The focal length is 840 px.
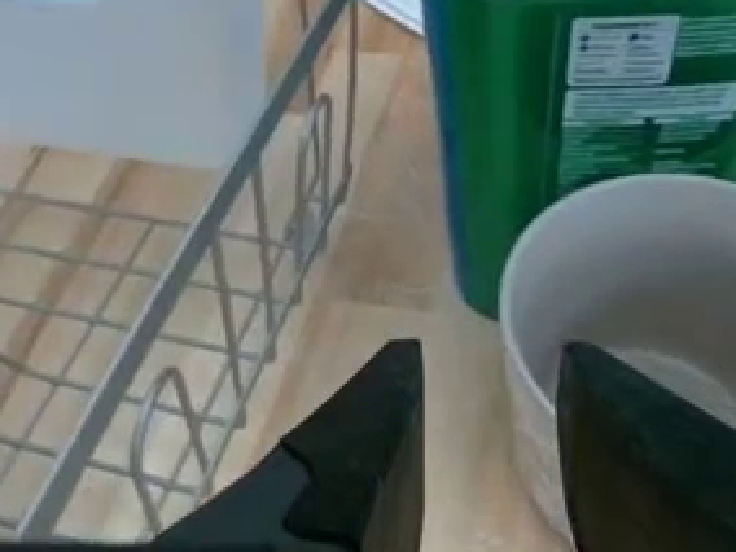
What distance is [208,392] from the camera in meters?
0.337

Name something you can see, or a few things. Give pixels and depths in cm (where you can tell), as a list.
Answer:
- clear cutlery holder (22, 11)
- grey mug (698, 335): 29.9 cm

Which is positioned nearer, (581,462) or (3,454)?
(581,462)

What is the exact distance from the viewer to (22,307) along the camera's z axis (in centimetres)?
36.8

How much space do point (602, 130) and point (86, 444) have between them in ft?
0.544

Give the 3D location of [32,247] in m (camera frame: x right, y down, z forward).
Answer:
(-0.156, -0.014, 0.393)

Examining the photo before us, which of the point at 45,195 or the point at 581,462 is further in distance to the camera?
the point at 45,195

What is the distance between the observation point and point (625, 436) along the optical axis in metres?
0.078

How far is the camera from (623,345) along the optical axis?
0.315 m

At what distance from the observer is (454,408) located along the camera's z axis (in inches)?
12.61

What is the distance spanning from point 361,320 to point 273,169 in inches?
4.05

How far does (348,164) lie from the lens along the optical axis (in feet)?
1.308

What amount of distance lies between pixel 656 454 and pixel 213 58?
0.260m

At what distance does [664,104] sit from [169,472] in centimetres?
21.6

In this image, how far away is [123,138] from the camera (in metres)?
0.331

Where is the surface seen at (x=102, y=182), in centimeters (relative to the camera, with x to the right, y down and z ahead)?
(-13.0, -4.6, 41.4)

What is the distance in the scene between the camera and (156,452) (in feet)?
1.060

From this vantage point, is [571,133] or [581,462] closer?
[581,462]
